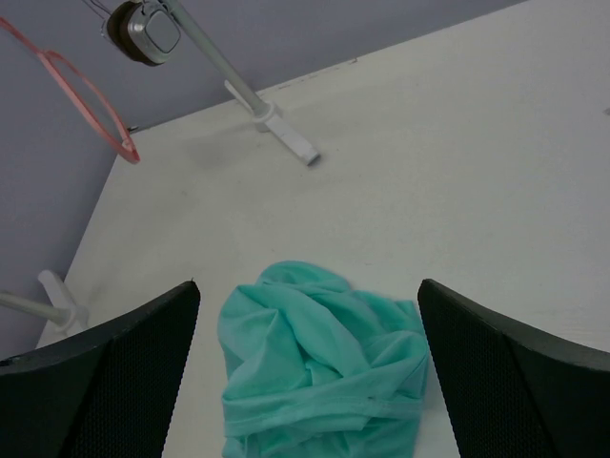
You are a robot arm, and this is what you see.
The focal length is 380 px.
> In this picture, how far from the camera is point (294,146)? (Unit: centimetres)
64.5cm, roughly.
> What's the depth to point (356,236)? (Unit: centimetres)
The depth is 52.6cm.
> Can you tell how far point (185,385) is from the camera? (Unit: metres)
Roughly 0.543m.
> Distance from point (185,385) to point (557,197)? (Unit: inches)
roughly 21.6in
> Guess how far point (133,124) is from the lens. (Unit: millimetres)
I'd estimate 1013mm.
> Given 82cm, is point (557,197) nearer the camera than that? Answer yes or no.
yes
